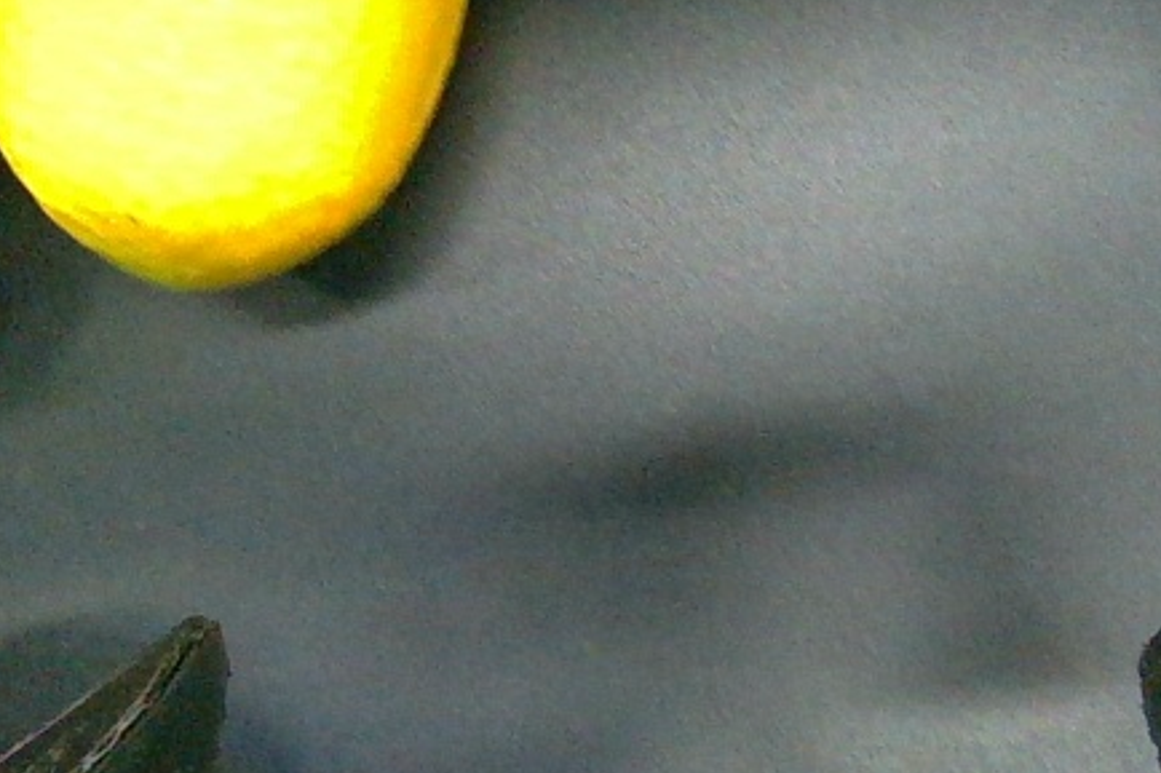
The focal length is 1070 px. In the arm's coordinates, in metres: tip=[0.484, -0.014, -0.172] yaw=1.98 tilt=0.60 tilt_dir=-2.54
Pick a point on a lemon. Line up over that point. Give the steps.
Lemon: pixel (218, 9)
Going straight down, the gripper lands at: (691, 597)
Offset right in the picture ≈ -0.054 m
Offset up in the picture ≈ 0.070 m
Picture right, in the arm's axes = (cos(yaw), sin(yaw)) = (cos(1.98), sin(1.98)) = (-0.398, 0.917)
Picture up, in the arm's axes = (-sin(yaw), cos(yaw)) = (-0.917, -0.398)
Move = offset right · picture right + offset up · picture up = -0.054 · (-0.398, 0.917) + 0.070 · (-0.917, -0.398) = (-0.043, -0.077) m
Target = tip + move = (0.484, -0.014) + (-0.043, -0.077) = (0.441, -0.091) m
Length of the move = √((-0.043)² + (-0.077)²) = 0.088 m
Lined up before moving (within 0.02 m)? 0.088 ≥ 0.02, so no
